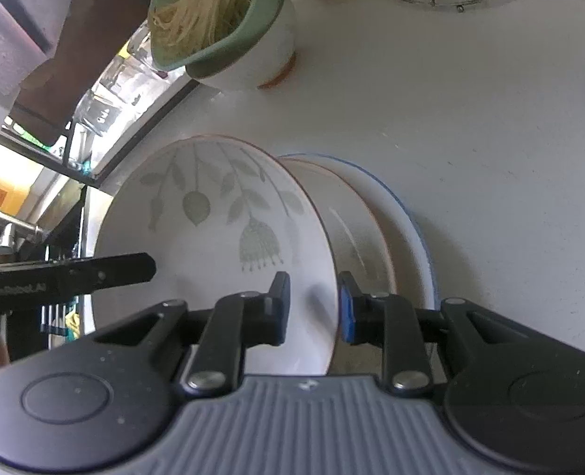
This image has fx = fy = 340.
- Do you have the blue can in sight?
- No
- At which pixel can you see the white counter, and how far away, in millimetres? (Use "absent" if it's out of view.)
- x=492, y=165, 178mm
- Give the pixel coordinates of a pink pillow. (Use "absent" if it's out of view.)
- absent
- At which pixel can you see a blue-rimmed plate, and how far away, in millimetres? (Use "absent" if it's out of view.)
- x=412, y=235, 161mm
